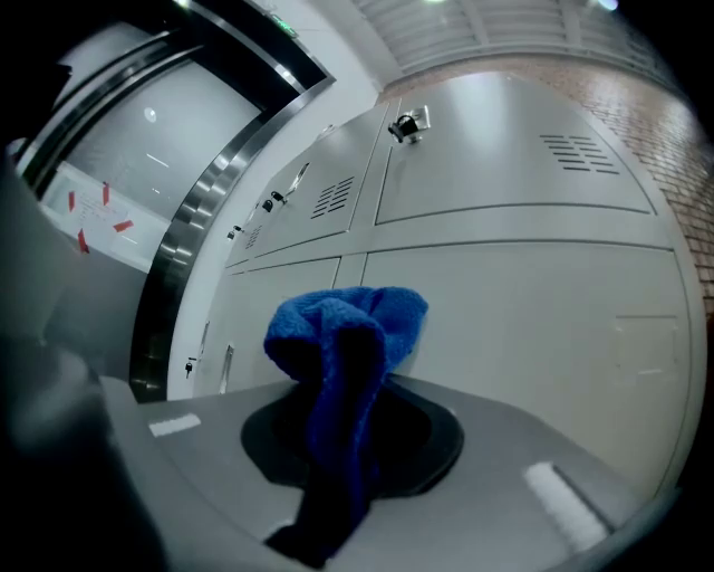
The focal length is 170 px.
Question: Camera distance of the surface at (363, 236) (cm)?
Answer: 15.9

Question: Camera distance of the surface at (340, 265) (cm)?
Answer: 16.2

Question: Camera distance of the surface at (296, 175) (cm)?
Answer: 39.5

Question: Camera distance of the surface at (499, 231) (cm)?
Answer: 9.1

